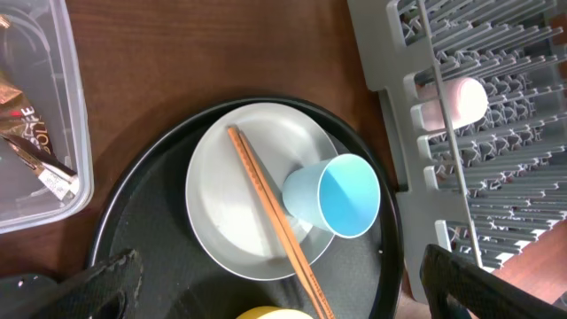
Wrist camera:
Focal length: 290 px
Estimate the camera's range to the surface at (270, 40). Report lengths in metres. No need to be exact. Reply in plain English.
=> Looks like 0.35 meters.
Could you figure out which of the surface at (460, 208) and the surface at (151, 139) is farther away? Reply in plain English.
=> I think the surface at (460, 208).
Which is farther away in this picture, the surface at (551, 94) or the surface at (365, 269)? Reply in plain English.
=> I think the surface at (551, 94).
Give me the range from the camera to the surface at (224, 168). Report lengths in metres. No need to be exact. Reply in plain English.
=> Its depth is about 0.30 meters.
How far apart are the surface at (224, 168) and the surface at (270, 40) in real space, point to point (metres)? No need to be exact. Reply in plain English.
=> That's roughly 0.17 meters.
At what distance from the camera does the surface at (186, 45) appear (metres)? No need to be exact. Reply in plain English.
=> Looks like 0.30 meters.
